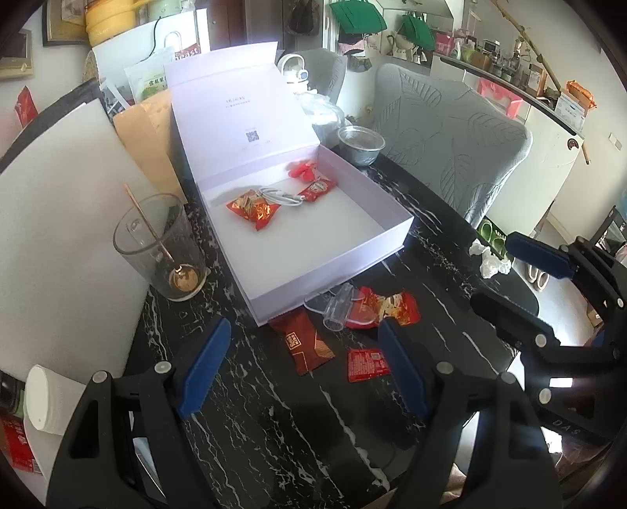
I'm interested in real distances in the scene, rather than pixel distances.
1. Please give distance of the spot at pixel (x=426, y=139) from the spot at pixel (x=138, y=184).
roughly 61.4 centimetres
2. i need the depth for the spot at pixel (x=369, y=109)
roughly 215.6 centimetres
3. the depth at the spot at pixel (x=240, y=69)?
roughly 36.3 centimetres
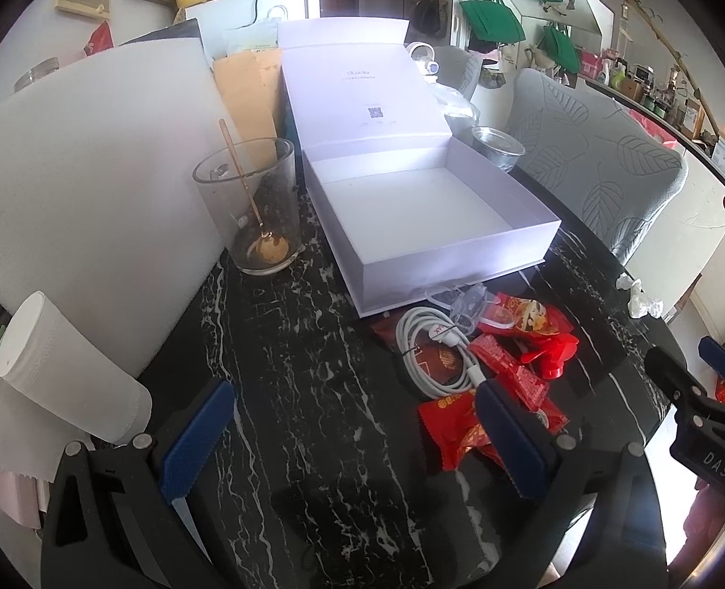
4. Please give distance of the spot at pixel (x=323, y=293) from the spot at pixel (x=237, y=167).
roughly 14.4 centimetres
5. i need the depth for the spot at pixel (x=300, y=417)
roughly 18.4 centimetres
6. the depth at the spot at pixel (x=237, y=167)?
roughly 23.1 centimetres
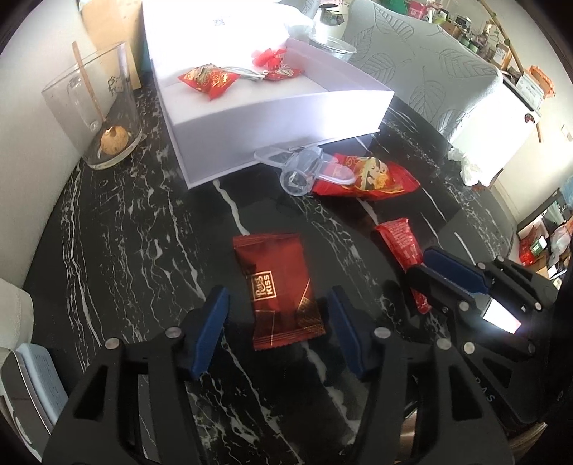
7. Please give distance of the spot at pixel (x=182, y=293) from the spot at pixel (x=341, y=393).
roughly 11.6 centimetres
8. i need the depth for the spot at pixel (x=207, y=121)
roughly 12.1 centimetres
9. the depth at the spot at pixel (x=341, y=393)?
roughly 10.1 centimetres
